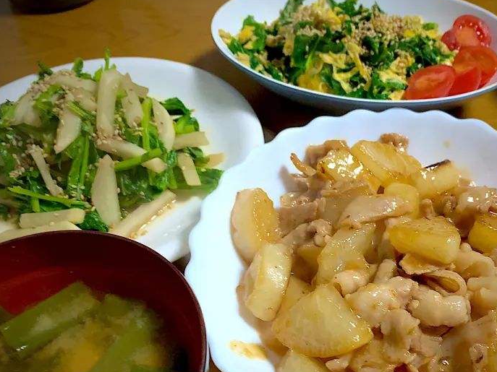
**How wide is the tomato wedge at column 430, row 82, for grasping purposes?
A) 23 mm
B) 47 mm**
A) 23 mm

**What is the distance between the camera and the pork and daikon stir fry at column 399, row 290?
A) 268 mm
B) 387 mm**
A) 268 mm

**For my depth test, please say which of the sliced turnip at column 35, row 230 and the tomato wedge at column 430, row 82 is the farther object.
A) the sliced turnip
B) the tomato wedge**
B) the tomato wedge

